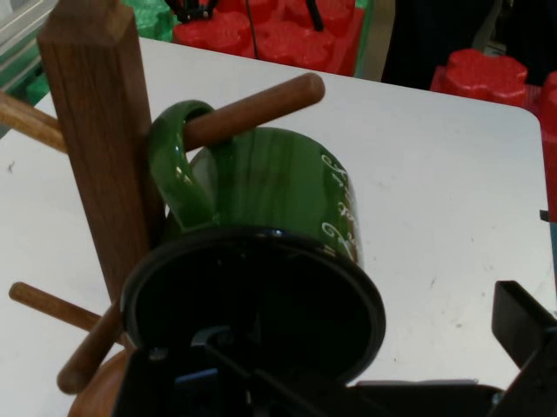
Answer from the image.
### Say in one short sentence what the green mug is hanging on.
The green mug is hanging by its handle on a peg of the stand.

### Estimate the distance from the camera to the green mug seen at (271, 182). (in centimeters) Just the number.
17.5

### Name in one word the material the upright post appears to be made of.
Wood

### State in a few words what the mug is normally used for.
Drinking hot beverages

